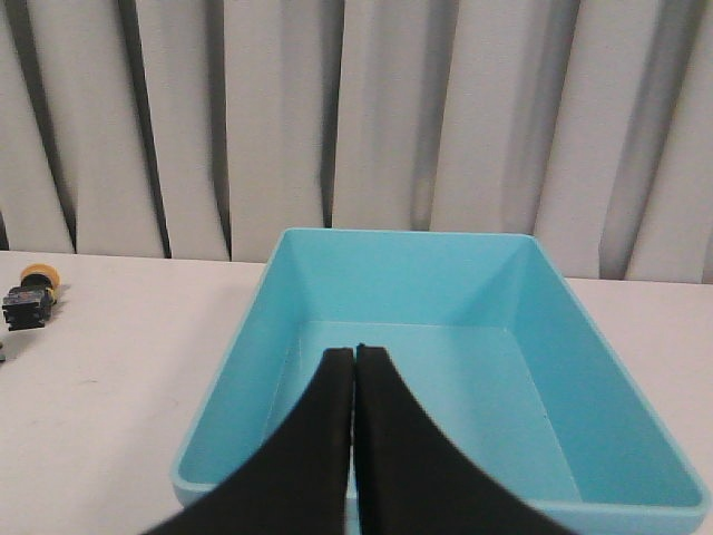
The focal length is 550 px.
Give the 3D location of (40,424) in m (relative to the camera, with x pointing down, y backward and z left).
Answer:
(0.132, -0.431, 0.243)

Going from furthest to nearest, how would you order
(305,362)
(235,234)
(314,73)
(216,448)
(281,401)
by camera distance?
(235,234) > (314,73) > (305,362) > (281,401) > (216,448)

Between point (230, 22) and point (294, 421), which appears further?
point (230, 22)

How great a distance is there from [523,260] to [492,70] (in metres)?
0.200

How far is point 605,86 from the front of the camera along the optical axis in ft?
1.847

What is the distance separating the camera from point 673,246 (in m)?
0.645

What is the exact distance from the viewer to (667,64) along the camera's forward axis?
0.564m

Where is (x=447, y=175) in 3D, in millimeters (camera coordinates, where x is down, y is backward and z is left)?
(-90, -629, -108)

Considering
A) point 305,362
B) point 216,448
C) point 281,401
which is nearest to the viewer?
point 216,448

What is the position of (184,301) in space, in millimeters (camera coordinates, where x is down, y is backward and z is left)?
(52, -614, 189)

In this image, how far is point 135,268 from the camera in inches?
26.97

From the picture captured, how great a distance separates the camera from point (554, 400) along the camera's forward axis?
422mm

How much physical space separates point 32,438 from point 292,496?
437mm

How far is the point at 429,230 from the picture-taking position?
674 millimetres

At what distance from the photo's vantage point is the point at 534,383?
471 millimetres

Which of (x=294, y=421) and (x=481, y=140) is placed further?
(x=481, y=140)

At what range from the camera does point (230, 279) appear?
2.181ft

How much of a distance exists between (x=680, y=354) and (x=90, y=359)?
561mm

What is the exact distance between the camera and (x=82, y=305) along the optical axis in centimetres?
59.6

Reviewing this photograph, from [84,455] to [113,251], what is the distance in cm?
36.4

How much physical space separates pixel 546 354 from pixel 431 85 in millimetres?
324

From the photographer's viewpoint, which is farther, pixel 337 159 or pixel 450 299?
pixel 337 159

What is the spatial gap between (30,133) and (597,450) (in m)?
0.659
